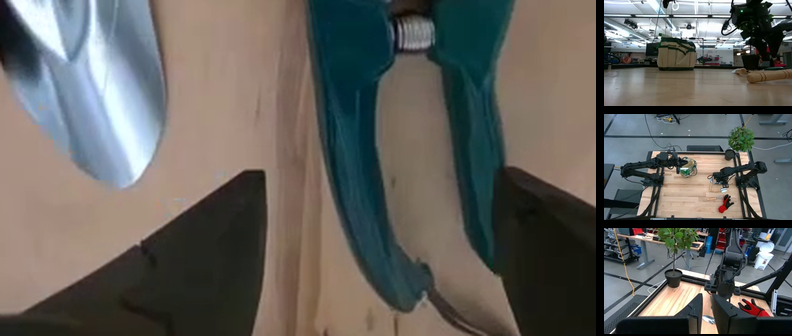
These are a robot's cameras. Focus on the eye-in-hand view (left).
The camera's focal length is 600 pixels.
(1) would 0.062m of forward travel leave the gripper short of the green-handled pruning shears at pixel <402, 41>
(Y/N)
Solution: N
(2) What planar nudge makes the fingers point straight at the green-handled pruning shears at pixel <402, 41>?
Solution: 0.007m to the right / 0.017m up
